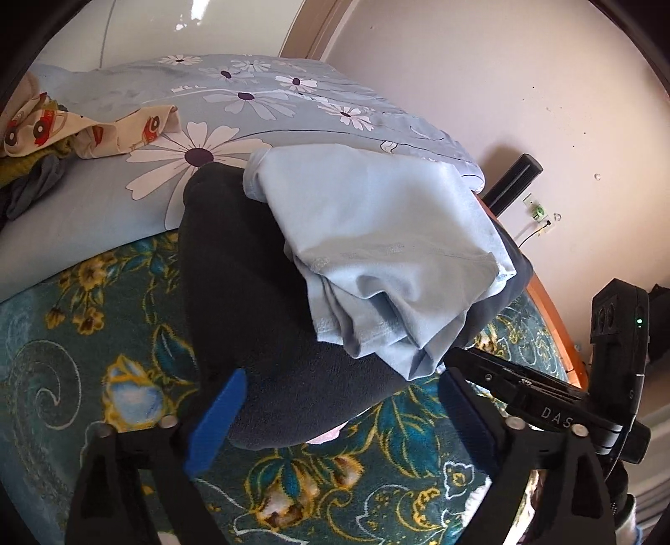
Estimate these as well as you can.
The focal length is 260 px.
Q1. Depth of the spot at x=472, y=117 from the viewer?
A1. 122.7 cm

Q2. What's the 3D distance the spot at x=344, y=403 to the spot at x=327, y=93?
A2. 78.5 cm

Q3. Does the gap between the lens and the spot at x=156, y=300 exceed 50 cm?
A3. no

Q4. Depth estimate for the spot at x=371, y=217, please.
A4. 17.5 cm

